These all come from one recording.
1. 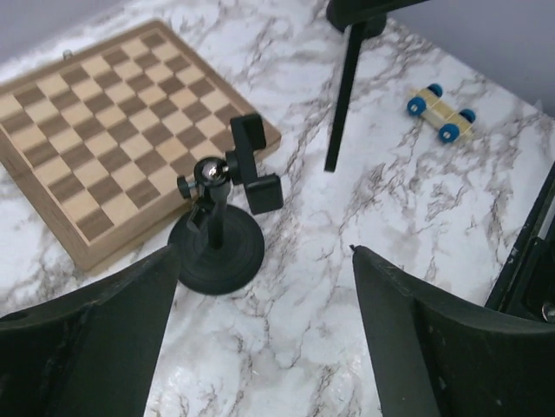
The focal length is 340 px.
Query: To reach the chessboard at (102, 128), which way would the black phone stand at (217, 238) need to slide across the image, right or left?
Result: left
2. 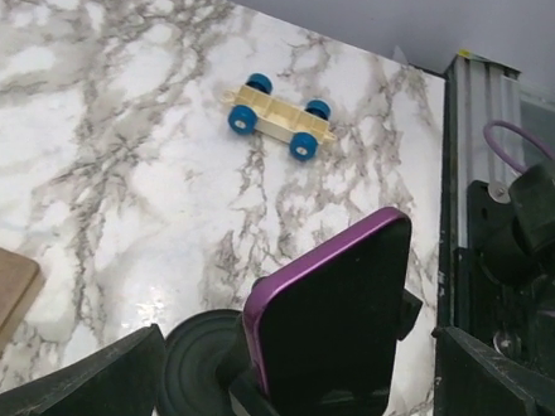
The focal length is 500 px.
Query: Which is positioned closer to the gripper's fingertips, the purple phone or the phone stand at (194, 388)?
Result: purple phone
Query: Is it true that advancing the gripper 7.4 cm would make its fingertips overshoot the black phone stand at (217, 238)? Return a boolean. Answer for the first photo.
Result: False
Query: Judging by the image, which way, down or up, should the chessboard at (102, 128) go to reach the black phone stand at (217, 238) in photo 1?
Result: down
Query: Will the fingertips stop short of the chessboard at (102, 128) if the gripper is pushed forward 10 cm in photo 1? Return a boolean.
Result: True
